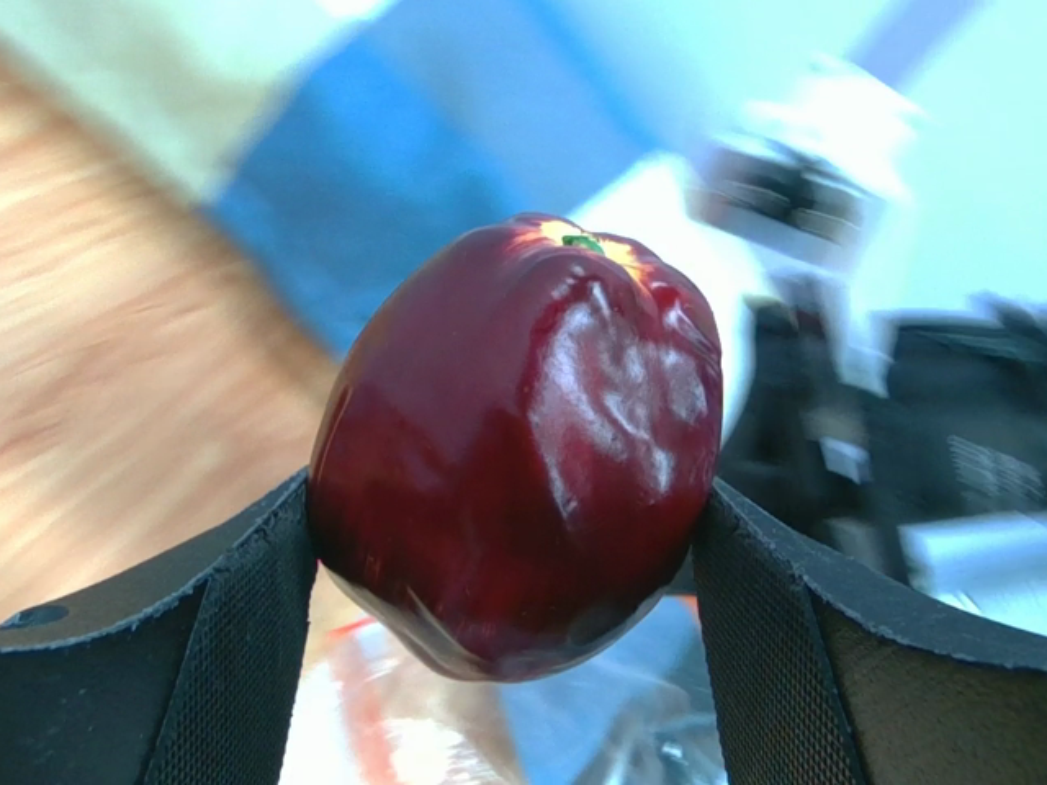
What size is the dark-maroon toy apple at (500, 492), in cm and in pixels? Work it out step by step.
Real size: about 8.1 cm
Opposite edges: (435, 669), (597, 234)
Size in pixels = sqrt((597 - 435)^2 + (669 - 234)^2) = 464 px
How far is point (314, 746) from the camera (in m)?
0.378
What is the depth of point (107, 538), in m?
0.359
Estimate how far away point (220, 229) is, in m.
0.457
